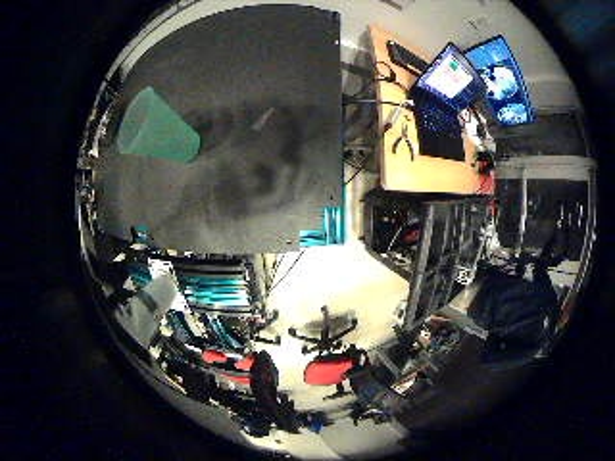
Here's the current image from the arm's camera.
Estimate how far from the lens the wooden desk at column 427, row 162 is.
0.474 m
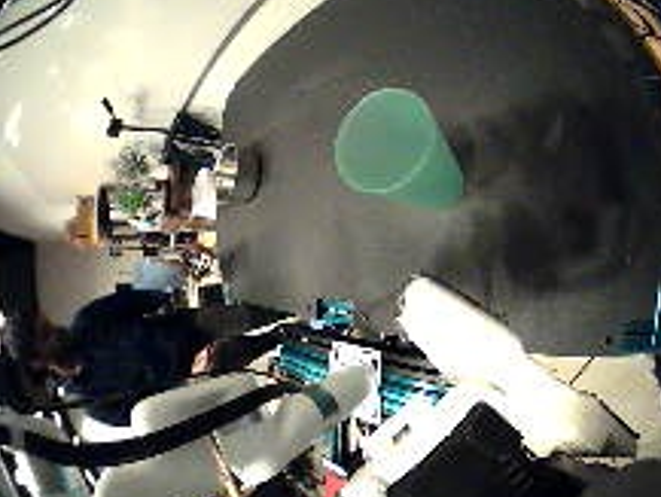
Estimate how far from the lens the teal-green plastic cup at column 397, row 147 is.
0.256 m
